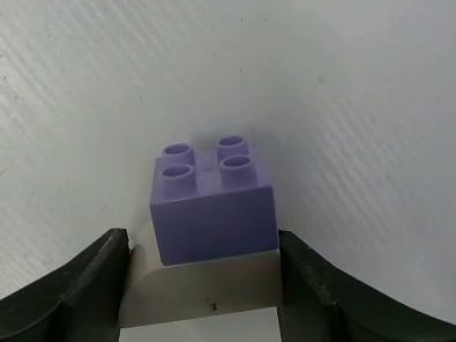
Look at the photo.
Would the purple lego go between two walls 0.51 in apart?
nope
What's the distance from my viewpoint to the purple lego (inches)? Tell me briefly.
Roughly 4 in.
